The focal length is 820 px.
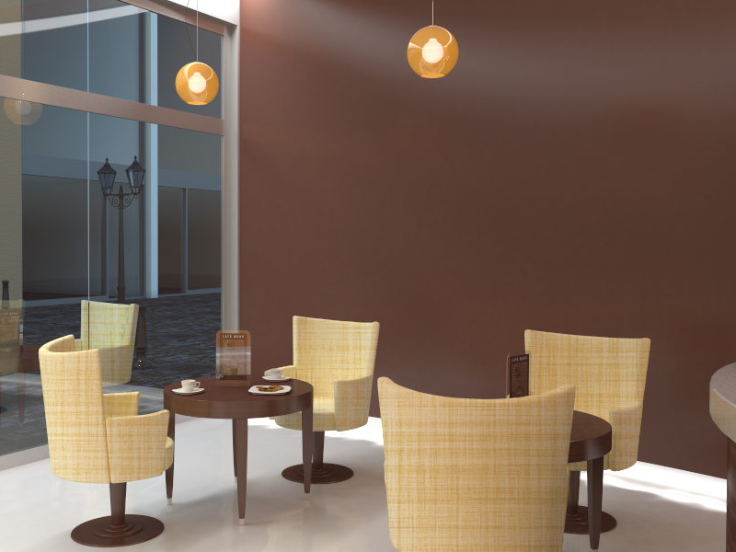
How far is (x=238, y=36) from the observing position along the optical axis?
7318 millimetres

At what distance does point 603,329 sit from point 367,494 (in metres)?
1.96

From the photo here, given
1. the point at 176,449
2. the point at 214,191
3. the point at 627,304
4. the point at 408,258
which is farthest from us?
the point at 214,191

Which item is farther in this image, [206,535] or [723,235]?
[723,235]

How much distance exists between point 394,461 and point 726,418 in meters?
1.23

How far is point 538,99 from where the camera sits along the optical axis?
5.86 m

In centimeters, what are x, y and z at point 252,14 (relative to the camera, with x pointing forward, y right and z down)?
(725, -104, -235)

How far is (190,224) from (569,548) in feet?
13.7

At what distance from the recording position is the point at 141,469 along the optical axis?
4022mm

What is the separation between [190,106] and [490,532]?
16.5ft

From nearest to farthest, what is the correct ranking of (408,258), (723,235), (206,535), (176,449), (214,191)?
(206,535) < (723,235) < (176,449) < (408,258) < (214,191)

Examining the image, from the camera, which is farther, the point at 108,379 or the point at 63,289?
the point at 108,379

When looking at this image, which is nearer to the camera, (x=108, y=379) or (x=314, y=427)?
(x=314, y=427)

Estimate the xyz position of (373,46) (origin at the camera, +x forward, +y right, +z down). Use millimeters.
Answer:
(6635, 40, -1875)

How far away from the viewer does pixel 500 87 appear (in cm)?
604

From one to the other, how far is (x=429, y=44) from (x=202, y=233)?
3225 mm

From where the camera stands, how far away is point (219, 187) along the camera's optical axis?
7.27 meters

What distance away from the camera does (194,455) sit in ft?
19.2

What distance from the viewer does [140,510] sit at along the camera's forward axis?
4.64m

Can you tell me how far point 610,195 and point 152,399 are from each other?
3877 mm

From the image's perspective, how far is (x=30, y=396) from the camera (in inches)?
220

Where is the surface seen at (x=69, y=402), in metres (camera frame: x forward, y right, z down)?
(3.93, -1.45, 0.62)

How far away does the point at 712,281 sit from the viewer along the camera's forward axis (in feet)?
16.7
